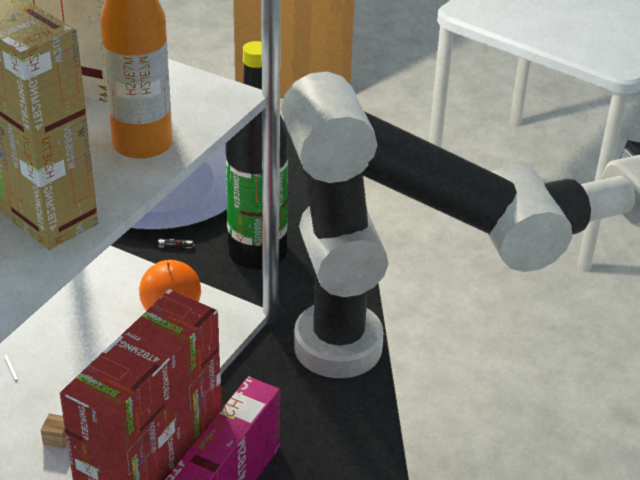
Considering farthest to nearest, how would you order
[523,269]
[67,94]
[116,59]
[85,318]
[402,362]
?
[402,362] > [85,318] > [523,269] > [116,59] > [67,94]

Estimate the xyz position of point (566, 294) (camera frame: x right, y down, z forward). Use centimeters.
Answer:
(49.7, 11.0, 249.0)

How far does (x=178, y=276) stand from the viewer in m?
1.441

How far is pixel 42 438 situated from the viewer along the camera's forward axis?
1.314 meters

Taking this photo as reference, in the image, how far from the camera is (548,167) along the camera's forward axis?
9.294 ft

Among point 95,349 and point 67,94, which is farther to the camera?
point 95,349

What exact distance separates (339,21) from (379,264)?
1.660m

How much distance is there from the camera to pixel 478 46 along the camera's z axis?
3.253 meters

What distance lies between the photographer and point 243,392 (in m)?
1.279

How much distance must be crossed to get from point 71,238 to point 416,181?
1.180 feet

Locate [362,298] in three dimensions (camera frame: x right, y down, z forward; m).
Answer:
(0.048, 0.066, 1.389)

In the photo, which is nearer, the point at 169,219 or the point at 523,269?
the point at 523,269

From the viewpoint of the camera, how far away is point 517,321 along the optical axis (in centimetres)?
242.4

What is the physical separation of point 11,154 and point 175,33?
2261 millimetres

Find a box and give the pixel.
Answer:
(146, 394)

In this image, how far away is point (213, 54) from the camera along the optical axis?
318.6cm

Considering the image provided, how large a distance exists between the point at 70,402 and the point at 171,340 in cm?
11.2

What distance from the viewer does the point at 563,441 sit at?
7.163 ft
